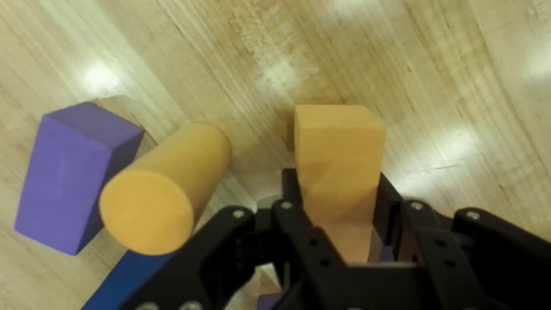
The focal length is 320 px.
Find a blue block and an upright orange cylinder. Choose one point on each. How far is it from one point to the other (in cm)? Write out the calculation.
Blue block: at (125, 280), depth: about 17.6 cm
Upright orange cylinder: at (148, 211), depth: about 12.4 cm
Gap across the image: about 5.8 cm
Depth gap = 17.6 - 12.4 = 5.2 cm
Total distance = sqrt(gap across the image^2 + depth gap^2) = sqrt(5.8^2 + 5.2^2) = 7.8 cm
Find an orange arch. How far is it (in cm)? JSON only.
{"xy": [339, 142], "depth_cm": 13.8}
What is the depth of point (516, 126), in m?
0.180
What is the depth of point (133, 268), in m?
0.185
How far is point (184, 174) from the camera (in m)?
0.129
